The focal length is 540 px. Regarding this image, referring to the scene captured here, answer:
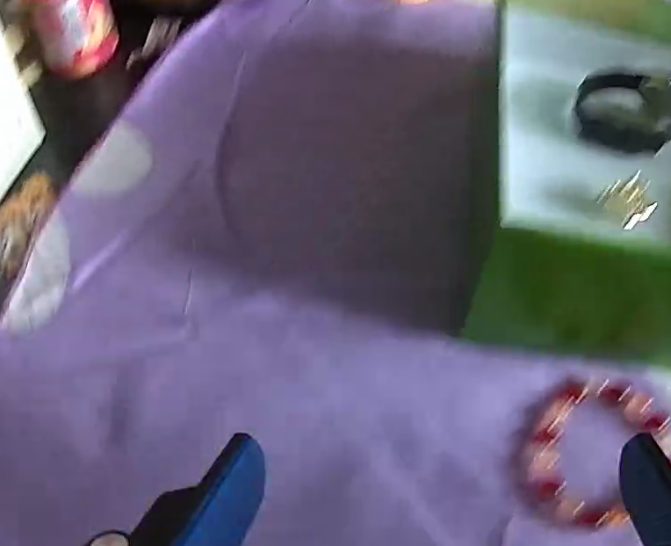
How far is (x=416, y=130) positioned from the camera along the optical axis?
10.53 inches

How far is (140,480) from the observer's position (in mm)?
173

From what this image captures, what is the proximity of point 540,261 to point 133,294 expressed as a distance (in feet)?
0.525

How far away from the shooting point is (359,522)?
0.164 meters

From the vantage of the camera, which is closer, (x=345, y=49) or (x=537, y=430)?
(x=537, y=430)

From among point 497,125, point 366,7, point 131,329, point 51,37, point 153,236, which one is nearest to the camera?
point 497,125

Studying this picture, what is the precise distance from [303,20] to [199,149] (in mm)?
135

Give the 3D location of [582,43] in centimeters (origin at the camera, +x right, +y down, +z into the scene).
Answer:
(14.2, -14.1, 27.9)

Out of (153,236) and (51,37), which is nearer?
(153,236)

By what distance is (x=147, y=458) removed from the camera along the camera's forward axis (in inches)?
7.01

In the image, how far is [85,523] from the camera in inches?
6.46

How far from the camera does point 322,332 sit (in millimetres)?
204

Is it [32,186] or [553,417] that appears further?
[32,186]

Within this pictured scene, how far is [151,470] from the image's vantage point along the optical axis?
17.5 centimetres

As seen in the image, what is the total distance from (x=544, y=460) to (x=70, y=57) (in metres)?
0.348

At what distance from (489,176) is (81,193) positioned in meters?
0.195

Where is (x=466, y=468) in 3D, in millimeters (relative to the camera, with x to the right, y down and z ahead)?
(43, 67, 173)

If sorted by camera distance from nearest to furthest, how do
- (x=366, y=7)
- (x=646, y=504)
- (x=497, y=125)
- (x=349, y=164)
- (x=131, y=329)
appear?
(x=646, y=504), (x=497, y=125), (x=131, y=329), (x=349, y=164), (x=366, y=7)

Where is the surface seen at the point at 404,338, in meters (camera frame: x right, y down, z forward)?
(0.026, 0.025, 0.201)

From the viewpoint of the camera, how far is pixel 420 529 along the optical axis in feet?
0.530

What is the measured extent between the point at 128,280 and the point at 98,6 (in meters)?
0.198

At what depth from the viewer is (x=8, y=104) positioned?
243mm

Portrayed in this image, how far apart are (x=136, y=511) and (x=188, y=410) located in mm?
42
